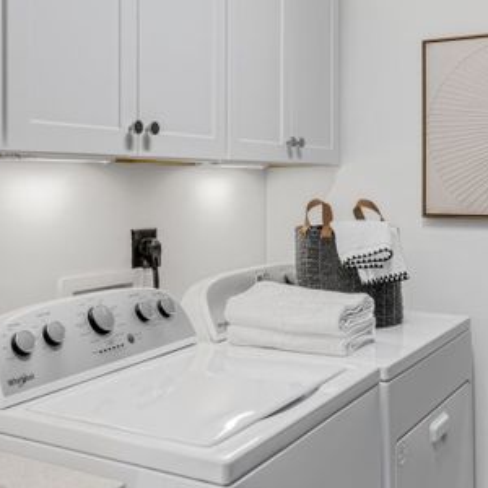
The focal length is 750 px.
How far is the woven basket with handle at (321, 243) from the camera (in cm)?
225.6
